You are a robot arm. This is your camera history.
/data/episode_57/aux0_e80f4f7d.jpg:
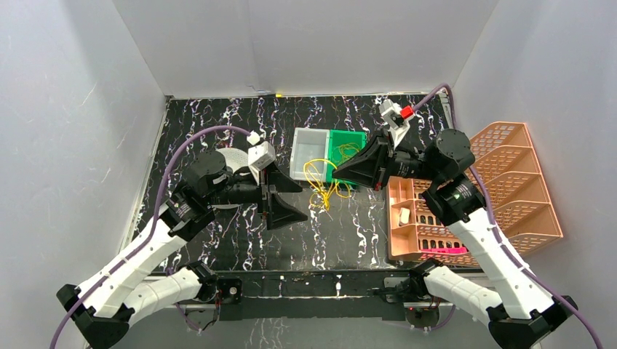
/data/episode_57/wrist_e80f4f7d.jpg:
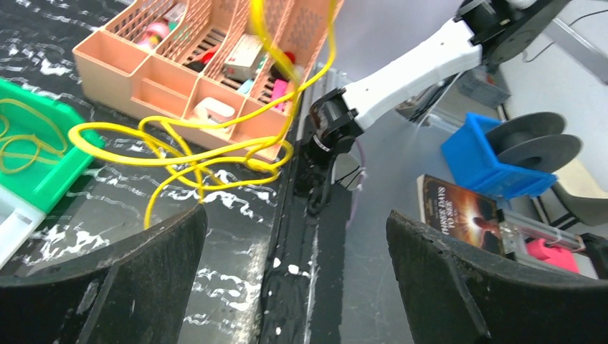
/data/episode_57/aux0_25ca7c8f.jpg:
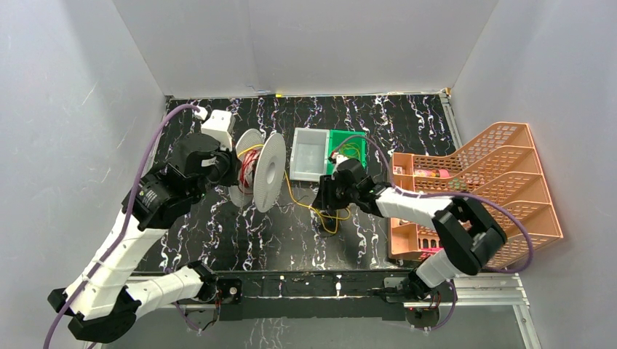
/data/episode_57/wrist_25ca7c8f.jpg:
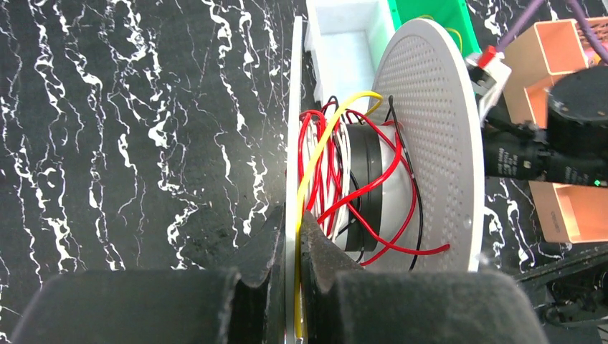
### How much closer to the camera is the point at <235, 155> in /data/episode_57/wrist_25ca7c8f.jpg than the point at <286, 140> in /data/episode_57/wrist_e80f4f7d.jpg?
13.2 cm

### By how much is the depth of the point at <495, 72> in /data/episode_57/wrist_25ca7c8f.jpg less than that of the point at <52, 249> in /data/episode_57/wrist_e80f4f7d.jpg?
6.6 cm

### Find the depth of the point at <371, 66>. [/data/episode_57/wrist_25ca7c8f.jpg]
51.5 cm

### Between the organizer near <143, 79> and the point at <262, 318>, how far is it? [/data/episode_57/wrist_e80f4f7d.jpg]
39.8 cm

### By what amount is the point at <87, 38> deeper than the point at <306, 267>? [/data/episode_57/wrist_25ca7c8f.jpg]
40.9 cm

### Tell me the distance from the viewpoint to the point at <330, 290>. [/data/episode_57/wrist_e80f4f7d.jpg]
48.0 cm

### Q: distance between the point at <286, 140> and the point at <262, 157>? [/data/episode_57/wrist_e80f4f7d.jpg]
10.3 cm

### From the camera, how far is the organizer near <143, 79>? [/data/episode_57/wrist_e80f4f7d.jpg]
47.9 cm

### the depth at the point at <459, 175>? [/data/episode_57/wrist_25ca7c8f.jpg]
11.4 cm

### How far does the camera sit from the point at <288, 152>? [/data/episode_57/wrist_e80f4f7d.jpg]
57.5 cm

